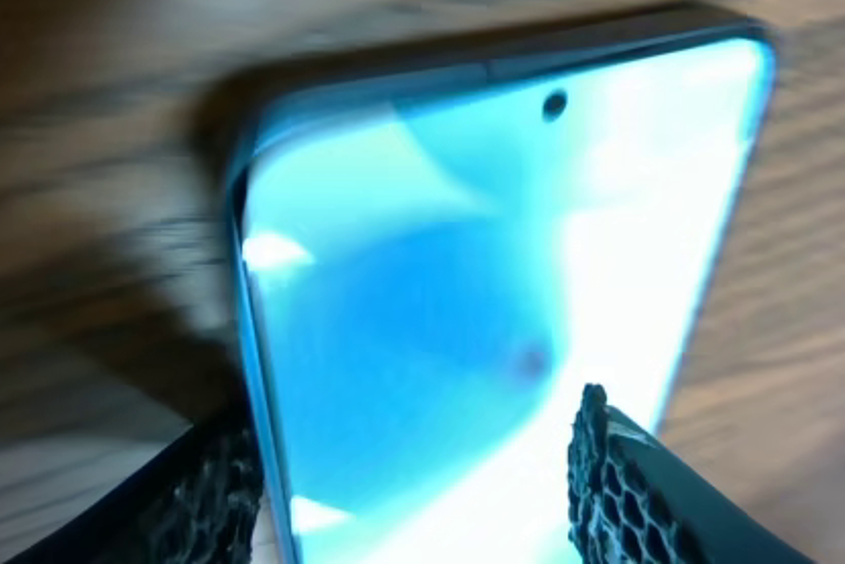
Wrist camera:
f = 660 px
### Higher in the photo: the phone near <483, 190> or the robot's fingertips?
The phone near <483, 190>.

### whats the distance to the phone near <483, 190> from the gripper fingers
0.038 meters.

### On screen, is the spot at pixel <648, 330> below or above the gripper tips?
Above.

